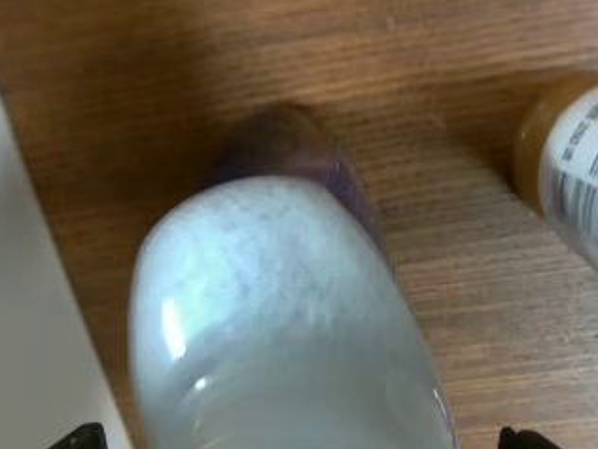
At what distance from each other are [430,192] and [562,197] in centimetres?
4.9

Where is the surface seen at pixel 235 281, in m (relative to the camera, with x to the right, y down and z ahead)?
(-0.009, 0.008, 0.086)

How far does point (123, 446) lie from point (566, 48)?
18.7cm

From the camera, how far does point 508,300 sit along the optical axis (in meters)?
0.199

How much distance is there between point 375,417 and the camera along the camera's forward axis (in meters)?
0.078

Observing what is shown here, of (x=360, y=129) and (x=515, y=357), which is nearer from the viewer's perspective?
(x=360, y=129)

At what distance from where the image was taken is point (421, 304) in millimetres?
199

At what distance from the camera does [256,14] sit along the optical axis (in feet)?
0.570

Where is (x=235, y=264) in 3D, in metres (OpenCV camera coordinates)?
(-0.009, 0.006, 0.087)

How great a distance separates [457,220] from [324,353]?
4.65 inches

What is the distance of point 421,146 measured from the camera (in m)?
0.184

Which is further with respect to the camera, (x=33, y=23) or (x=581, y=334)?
(x=581, y=334)

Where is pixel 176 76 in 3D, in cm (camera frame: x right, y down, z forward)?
(-3.5, -4.3, 17.9)

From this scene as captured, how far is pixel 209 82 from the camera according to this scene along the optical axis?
0.588ft

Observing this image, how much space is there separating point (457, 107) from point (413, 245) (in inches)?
1.75

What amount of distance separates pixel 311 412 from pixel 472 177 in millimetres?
127

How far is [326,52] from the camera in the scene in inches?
6.94

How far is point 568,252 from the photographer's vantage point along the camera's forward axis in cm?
19.4

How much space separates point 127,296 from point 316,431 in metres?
0.136

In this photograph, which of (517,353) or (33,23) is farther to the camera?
(517,353)

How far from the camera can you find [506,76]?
0.178 metres
